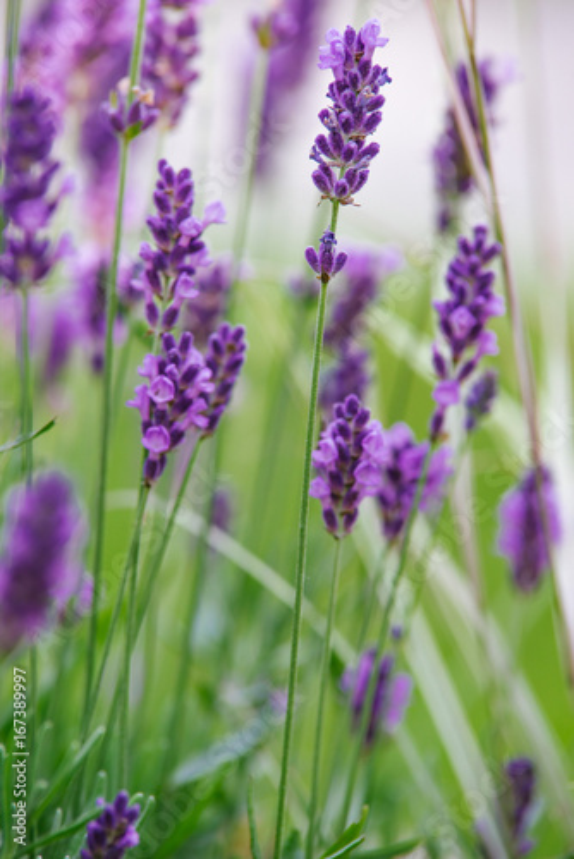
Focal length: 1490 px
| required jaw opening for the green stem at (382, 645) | 0.2 centimetres |
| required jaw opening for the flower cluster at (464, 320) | 1.4 centimetres |
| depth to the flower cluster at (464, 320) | 32.9 centimetres |
